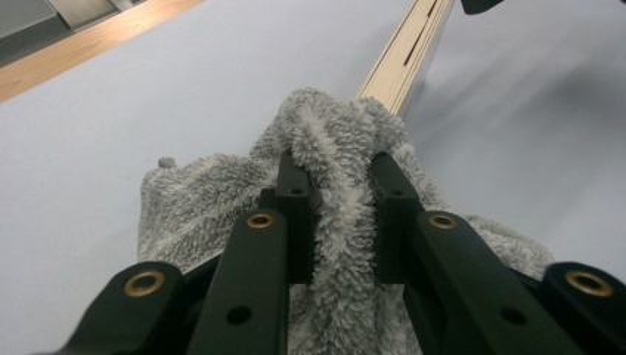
the spot at pixel (x=108, y=249) depth value ... 0.225 metres
depth of the spot at pixel (x=449, y=194) ... 0.237 metres
depth to the spot at pixel (x=449, y=308) ... 0.058 metres
distance from the spot at pixel (x=324, y=190) to the spot at pixel (x=555, y=253) ... 0.202 metres
depth of the spot at pixel (x=555, y=253) ... 0.211 metres
the spot at pixel (x=387, y=253) or the spot at pixel (x=607, y=212) farther away ... the spot at pixel (x=607, y=212)
viewer distance to the spot at pixel (x=324, y=190) ... 0.094 metres
